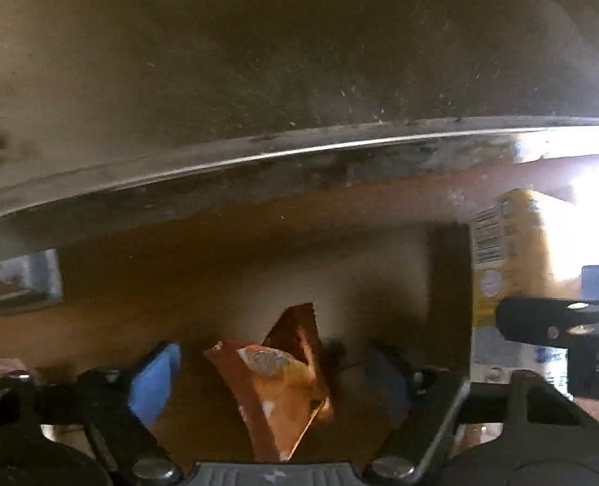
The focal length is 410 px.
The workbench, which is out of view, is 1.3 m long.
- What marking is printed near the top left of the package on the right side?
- It has a barcode with dark stripes.
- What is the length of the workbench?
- 1.3 m
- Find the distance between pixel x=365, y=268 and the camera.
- Approx. 180 mm
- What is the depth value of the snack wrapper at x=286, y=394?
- Approx. 124 mm
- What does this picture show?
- A robot gripper with blue-tipped fingers is poised around a crumpled wrapper on a brown surface, with a yellow and white package to the right and a curved metallic edge above.
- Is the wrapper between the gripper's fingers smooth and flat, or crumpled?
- It is crumpled and folded.
